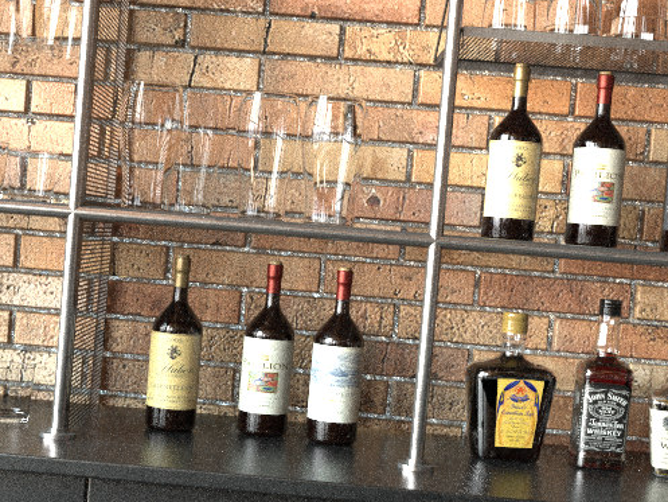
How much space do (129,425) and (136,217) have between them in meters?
0.39

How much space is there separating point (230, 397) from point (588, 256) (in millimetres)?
727

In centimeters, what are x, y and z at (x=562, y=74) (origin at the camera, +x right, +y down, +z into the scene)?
(41, -32, 222)

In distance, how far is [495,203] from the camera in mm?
2002

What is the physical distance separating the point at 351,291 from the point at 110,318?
0.45 meters

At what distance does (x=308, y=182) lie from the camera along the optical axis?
1.93 meters

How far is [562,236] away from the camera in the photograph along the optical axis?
2.25m

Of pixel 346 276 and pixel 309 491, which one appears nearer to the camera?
pixel 309 491

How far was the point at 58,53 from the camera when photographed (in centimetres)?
203

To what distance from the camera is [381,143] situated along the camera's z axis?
2.24 m

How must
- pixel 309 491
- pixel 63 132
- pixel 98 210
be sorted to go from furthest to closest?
pixel 63 132 > pixel 98 210 > pixel 309 491

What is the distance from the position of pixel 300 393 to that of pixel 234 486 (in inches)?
21.3

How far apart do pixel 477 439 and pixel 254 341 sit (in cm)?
40

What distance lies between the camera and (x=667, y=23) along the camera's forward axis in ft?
6.52

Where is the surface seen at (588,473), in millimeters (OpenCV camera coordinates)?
(411, 361, 1972)

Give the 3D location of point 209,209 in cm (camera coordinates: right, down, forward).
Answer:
(-22, -7, 205)

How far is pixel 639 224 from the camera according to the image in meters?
2.26

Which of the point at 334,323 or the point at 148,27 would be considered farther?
the point at 148,27

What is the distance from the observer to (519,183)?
1992 mm

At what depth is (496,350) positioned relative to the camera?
2245 millimetres

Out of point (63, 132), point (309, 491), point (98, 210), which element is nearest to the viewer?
point (309, 491)

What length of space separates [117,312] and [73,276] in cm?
38

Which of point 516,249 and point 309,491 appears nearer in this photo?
point 309,491
